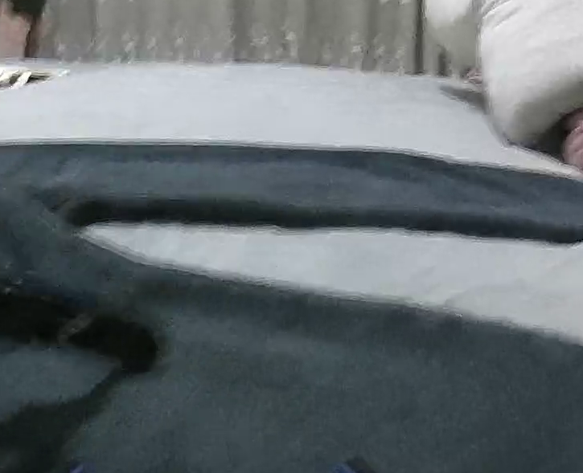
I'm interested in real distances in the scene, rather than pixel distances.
direct distance the point at (103, 96)–the point at (199, 189): 63.4cm
camera-to-point at (103, 96) distance: 97.5cm
camera depth of the point at (199, 189): 43.3cm
the point at (374, 59) range from camera: 255.2cm
